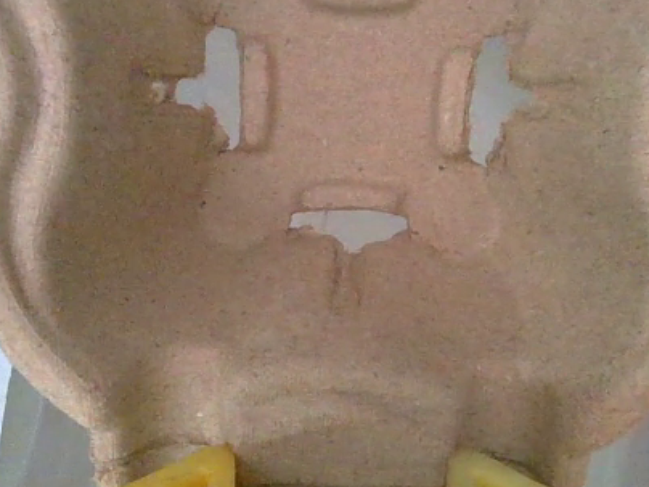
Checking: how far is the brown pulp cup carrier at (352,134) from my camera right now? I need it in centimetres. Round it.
It's roughly 11 cm from the lens.
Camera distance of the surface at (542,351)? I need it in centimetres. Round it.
It's roughly 9 cm from the lens.
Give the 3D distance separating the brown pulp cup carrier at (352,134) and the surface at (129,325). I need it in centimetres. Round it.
Around 5 cm, point to point.
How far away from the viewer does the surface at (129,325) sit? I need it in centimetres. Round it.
I'd say 10 cm.
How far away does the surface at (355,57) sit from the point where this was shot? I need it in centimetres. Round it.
About 11 cm.
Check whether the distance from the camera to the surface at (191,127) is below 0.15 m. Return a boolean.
true
